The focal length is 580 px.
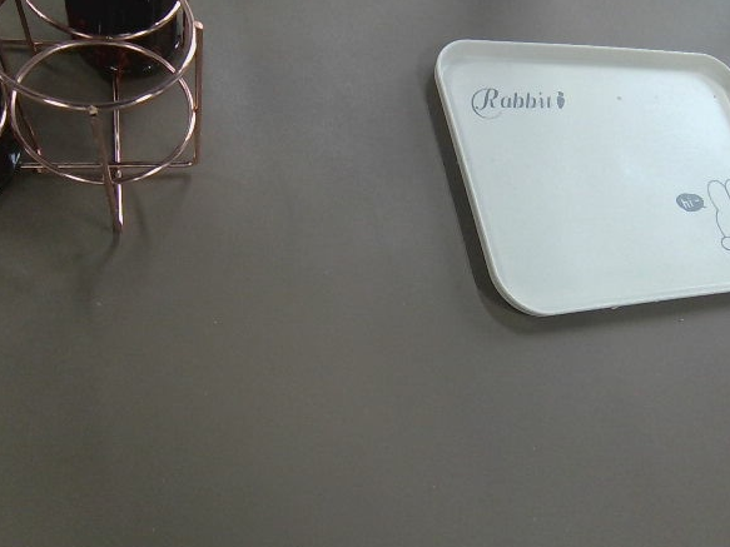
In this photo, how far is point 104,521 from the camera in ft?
0.910

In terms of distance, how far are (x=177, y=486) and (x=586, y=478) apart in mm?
242

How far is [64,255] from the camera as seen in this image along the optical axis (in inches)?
12.47

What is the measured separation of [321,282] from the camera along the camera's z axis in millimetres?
356

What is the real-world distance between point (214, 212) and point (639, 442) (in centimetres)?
30.7

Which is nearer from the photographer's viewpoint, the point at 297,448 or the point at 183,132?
the point at 297,448

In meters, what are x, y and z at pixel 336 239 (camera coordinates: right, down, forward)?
(-0.018, -0.021, 0.369)

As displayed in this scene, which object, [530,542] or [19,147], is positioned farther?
[530,542]

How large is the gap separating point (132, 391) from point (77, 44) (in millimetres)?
185

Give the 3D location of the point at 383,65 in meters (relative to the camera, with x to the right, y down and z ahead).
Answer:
(0.014, -0.154, 0.433)

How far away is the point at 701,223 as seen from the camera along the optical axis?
1.533ft

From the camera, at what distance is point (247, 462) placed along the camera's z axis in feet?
1.004

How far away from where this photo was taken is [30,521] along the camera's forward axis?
26.9 cm

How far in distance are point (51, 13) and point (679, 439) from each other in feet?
1.623

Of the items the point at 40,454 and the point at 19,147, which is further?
the point at 19,147

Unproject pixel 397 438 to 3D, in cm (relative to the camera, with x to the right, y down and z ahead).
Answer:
(1.9, 9.5, 33.4)

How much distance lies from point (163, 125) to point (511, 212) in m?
0.241

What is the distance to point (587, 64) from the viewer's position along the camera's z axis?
496 mm

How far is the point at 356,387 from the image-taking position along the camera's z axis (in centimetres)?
33.8

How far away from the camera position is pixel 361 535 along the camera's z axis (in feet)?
1.016

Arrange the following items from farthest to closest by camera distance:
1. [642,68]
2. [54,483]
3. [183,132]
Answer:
[642,68], [183,132], [54,483]

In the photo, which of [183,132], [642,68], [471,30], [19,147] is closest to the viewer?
[19,147]

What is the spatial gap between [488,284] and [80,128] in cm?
27.3
